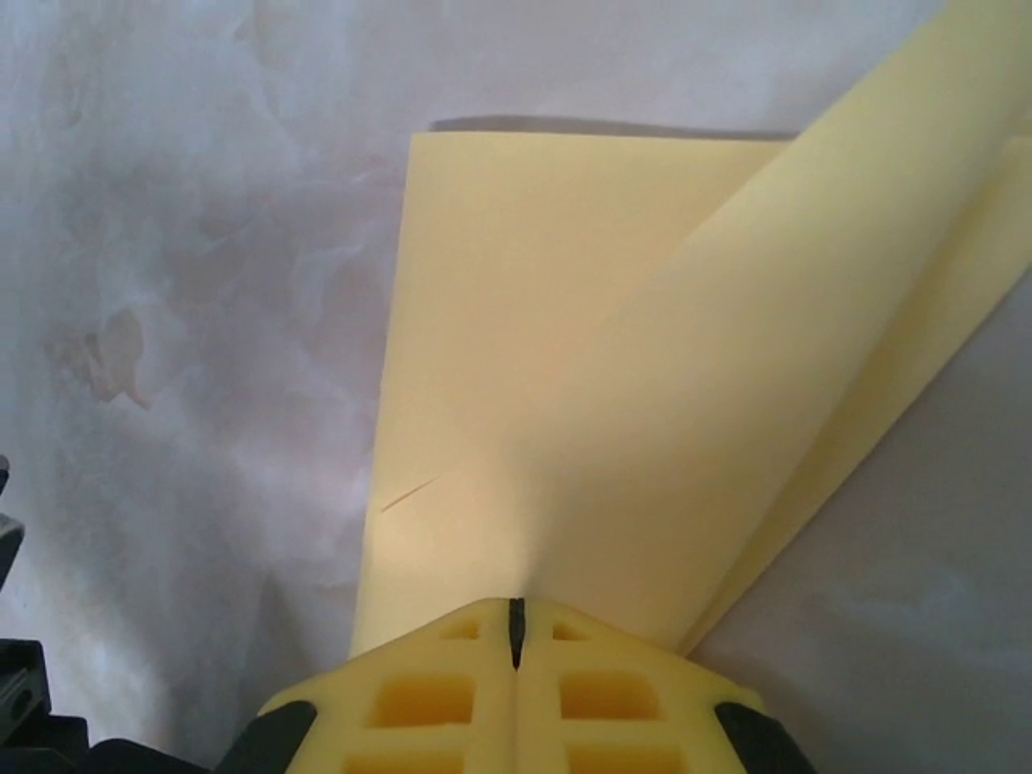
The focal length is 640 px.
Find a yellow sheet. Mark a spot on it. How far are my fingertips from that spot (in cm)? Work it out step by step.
Where the fingertips would meet: at (520, 633), depth ≈ 9.3 cm
Yellow sheet: at (657, 339), depth ≈ 7.9 cm
Ahead = object depth − fingertip depth = 7.9 − 9.3 = -1.4 cm
Right of the fingertips ≈ 1.7 cm
Down from the fingertips ≈ -4.2 cm
Straight-line distance = √(ahead² + right² + down²) = √((-1.4)² + 1.7² + (-4.2)²) = 4.7 cm
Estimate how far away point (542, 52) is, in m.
0.091
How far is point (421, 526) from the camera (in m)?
0.108
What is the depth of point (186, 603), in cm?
16.2
